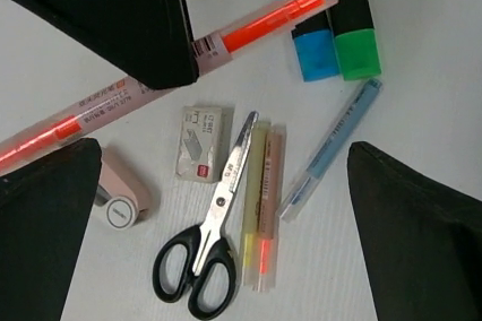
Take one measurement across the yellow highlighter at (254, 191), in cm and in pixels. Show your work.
True span ≈ 12.0 cm
Edge pixels: (247, 285), (260, 121)
Span in pixels = √((260 - 247)² + (285 - 121)²) = 165 px
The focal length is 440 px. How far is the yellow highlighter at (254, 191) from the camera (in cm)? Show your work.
Distance = focal length × true span / span in pixels = 440 × 12.0 / 165 = 32.0 cm
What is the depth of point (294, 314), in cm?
31.6
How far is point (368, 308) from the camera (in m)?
0.30
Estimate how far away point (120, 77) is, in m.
0.36
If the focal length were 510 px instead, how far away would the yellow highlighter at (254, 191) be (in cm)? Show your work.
Distance = focal length × true span / span in pixels = 510 × 12.0 / 165 = 37.1 cm
